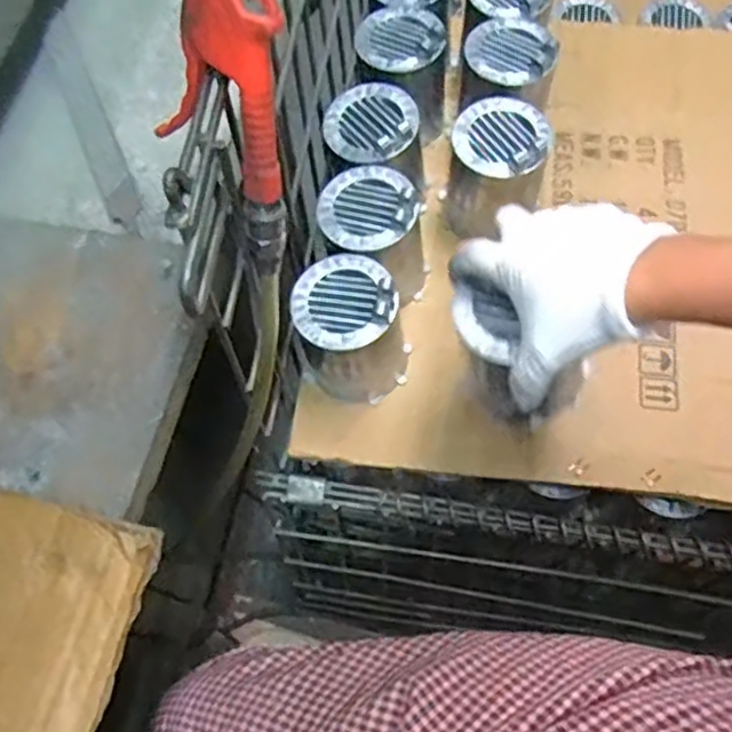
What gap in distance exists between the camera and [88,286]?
44.5 centimetres

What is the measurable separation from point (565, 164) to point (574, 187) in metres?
0.029

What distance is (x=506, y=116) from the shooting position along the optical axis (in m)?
0.669

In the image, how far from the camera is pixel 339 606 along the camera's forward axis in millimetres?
1001

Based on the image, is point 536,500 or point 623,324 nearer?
point 623,324

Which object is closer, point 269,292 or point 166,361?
point 166,361

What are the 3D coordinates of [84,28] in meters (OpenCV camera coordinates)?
(-0.243, -0.291, 0.638)

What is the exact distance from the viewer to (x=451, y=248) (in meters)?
0.743

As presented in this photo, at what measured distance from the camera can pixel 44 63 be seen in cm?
61.9

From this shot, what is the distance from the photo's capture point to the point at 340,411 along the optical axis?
676 millimetres

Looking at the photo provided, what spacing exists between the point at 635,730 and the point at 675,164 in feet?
1.878

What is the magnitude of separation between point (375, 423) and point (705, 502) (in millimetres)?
287

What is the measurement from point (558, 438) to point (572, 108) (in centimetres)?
38.8

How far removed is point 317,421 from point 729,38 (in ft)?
2.078

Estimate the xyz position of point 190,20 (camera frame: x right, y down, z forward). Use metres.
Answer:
(-0.087, -0.172, 0.367)

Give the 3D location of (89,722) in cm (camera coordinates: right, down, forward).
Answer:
(-12.9, 16.6, 34.5)

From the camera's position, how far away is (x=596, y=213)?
18.21 inches

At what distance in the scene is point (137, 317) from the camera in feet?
1.412

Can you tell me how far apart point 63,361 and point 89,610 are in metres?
0.144

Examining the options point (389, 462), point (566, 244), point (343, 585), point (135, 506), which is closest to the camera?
point (135, 506)

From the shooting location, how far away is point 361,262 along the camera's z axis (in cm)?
60.8

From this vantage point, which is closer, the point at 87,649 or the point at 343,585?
the point at 87,649

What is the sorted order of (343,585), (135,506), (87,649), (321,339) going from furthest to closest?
(343,585) → (321,339) → (135,506) → (87,649)
